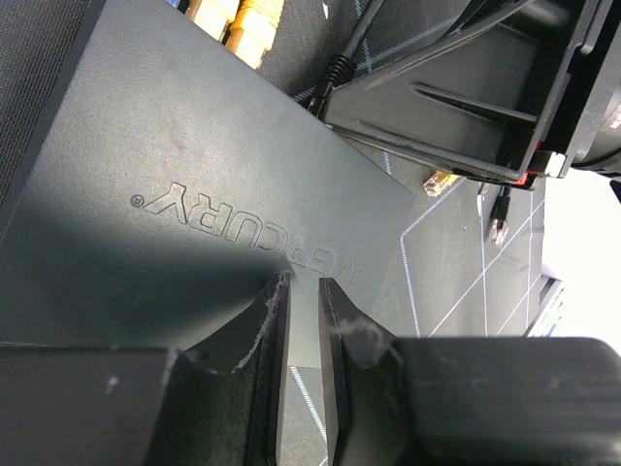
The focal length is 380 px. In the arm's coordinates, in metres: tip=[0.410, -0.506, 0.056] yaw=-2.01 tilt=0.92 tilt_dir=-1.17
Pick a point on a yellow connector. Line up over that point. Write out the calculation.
Yellow connector: at (253, 28)
Going straight down, the gripper lands at: (291, 277)
Error right in the image ≈ -0.012 m
Error up in the image ≈ 0.091 m
Image right, in the arm's axes = (cos(yaw), sin(yaw)) = (cos(-2.01), sin(-2.01)) = (-0.425, -0.905)
Image up, in the arm's axes = (-sin(yaw), cos(yaw)) = (0.905, -0.425)
Move = error right × image right + error up × image up = -0.012 × (-0.425, -0.905) + 0.091 × (0.905, -0.425) = (0.087, -0.028) m
Target = tip + move = (0.410, -0.506) + (0.087, -0.028) = (0.497, -0.534) m
Distance to move = √(0.087² + (-0.028)²) = 0.091 m
Lined up to begin with (within 0.02 m)? 0.091 ≥ 0.02, so no
